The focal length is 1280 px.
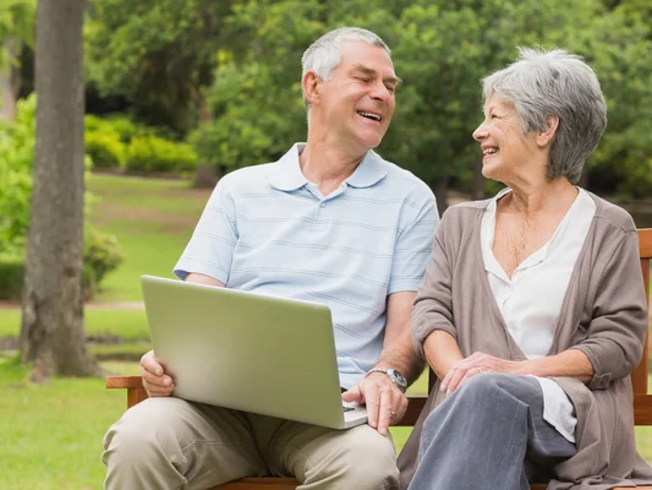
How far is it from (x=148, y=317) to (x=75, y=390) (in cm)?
688

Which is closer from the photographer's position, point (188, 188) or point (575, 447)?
point (575, 447)

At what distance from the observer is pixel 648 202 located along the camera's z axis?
31912mm

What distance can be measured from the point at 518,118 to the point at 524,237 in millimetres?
323

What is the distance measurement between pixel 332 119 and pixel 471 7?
15.0 m

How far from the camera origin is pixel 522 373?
10.5 ft

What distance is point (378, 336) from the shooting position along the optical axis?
369 centimetres

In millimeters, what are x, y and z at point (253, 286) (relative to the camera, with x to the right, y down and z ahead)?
(-214, 122, 3787)

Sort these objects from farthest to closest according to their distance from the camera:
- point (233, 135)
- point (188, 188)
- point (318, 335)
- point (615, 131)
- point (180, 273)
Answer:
point (188, 188) > point (615, 131) > point (233, 135) > point (180, 273) > point (318, 335)

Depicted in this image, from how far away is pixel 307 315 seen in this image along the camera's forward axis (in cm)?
304

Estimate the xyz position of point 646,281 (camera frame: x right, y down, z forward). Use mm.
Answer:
(940, 106, 3734)

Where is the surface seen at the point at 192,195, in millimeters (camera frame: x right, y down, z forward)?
(-3459, -1285, 33127)

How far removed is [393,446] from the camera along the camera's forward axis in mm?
3331

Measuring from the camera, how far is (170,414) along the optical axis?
3.39m

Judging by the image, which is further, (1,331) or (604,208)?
(1,331)

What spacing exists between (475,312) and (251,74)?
16.8 m

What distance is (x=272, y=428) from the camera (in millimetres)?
3539

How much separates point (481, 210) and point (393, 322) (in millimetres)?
413

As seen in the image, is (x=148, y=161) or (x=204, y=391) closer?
(x=204, y=391)

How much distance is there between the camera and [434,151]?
17815 millimetres

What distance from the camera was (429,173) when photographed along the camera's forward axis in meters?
18.0

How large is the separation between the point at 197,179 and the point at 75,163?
78.5ft

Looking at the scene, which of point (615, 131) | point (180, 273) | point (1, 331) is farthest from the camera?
point (615, 131)
